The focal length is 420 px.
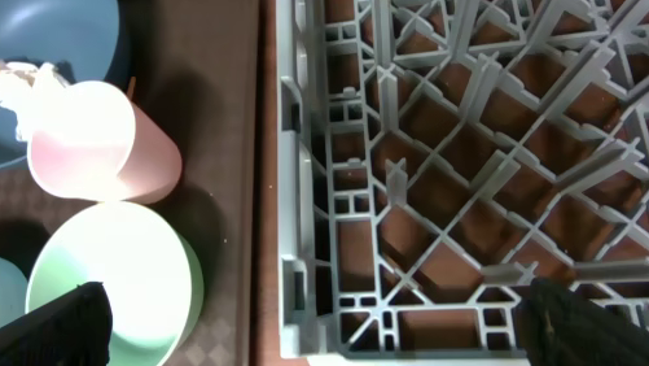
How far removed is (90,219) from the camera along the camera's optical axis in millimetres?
277

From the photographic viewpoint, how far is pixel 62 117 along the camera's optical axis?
26.5cm

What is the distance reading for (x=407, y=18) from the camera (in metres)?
0.311

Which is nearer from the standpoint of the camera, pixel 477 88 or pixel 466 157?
pixel 477 88

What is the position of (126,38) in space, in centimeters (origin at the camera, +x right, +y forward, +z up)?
(-16.2, 33.0, 11.8)

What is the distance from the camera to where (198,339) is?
299 millimetres

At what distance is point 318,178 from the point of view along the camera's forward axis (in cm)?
28.0

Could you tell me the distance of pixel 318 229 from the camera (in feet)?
0.886

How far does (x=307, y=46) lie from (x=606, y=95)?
0.206m

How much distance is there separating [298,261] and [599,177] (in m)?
0.163

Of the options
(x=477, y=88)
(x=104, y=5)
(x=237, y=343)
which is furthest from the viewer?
(x=104, y=5)

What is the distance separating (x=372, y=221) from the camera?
284 millimetres

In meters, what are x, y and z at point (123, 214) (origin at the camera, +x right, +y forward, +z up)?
(-0.134, 0.276, -0.021)

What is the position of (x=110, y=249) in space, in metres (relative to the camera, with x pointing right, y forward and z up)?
(-0.154, 0.298, -0.048)

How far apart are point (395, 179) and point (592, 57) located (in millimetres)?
115

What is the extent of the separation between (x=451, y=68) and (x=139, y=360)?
0.966ft

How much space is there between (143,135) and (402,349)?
0.211m

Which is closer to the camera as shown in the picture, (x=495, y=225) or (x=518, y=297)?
(x=518, y=297)

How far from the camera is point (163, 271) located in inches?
12.00

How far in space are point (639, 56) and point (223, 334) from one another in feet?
1.130

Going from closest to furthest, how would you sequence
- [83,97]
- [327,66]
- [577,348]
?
[577,348] < [83,97] < [327,66]

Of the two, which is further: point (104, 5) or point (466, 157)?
point (104, 5)

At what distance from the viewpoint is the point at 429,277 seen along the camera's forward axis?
285 millimetres
